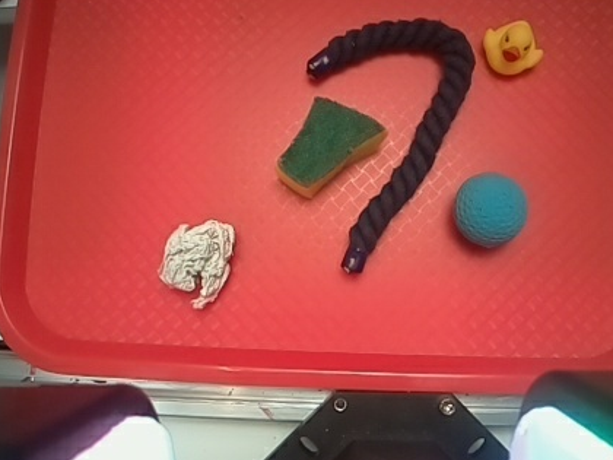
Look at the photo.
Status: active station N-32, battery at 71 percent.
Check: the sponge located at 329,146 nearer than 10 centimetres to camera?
no

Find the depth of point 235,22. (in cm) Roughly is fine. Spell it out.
twenty-nine centimetres

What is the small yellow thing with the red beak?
It is a rubber duck.

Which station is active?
The active station is N-32.

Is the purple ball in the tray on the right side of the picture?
There is a ball on the right side, but it is blue, not purple.

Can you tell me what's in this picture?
A red tray holds a dark twisted rope, a green and yellow sponge, a blue ball, a yellow rubber duck and a crumpled whitish wad, with part of a gripper at the bottom edge.

